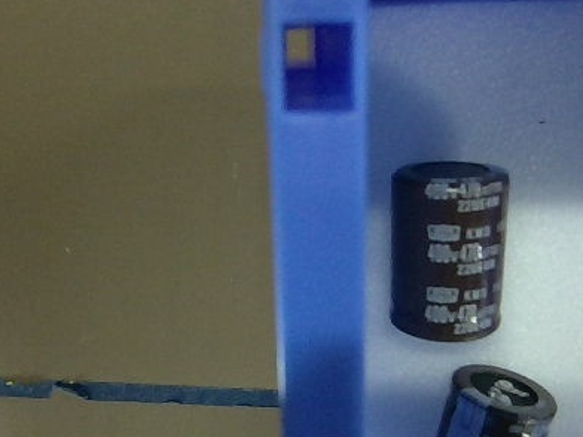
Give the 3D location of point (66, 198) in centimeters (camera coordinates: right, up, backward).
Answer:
(-9.7, 0.9, -29.7)

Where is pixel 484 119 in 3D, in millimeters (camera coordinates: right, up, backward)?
(59, 30, -213)

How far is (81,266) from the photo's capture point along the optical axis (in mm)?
306

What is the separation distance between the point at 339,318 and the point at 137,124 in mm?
225

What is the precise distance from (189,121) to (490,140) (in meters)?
0.129

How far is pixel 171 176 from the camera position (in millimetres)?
295

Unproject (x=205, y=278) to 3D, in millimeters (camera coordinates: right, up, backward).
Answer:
(-38, -27, -309)

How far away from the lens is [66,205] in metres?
0.298

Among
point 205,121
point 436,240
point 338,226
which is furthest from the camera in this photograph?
point 205,121

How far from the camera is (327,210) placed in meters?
0.077

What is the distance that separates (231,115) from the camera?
289 millimetres

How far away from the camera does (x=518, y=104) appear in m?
0.212

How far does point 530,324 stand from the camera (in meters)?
0.227

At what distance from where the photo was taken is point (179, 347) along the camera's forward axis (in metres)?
0.319

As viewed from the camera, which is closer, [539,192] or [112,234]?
[539,192]

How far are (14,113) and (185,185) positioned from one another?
75mm

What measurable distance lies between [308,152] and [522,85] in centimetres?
15.5

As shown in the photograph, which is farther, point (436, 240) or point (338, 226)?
point (436, 240)

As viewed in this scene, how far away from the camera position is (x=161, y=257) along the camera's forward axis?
0.306 m

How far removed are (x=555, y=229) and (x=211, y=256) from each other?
149 millimetres

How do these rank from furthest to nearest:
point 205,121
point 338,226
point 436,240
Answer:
1. point 205,121
2. point 436,240
3. point 338,226

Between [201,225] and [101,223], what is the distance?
4.3 cm

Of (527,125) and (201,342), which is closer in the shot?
(527,125)
